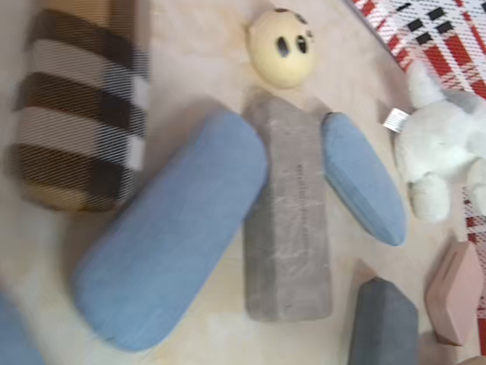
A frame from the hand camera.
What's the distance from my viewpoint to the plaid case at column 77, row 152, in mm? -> 182 millimetres
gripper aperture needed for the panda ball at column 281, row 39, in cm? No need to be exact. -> 6 centimetres
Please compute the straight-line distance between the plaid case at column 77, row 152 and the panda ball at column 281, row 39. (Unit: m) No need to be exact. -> 0.21 metres
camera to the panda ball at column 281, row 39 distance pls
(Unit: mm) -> 333 millimetres
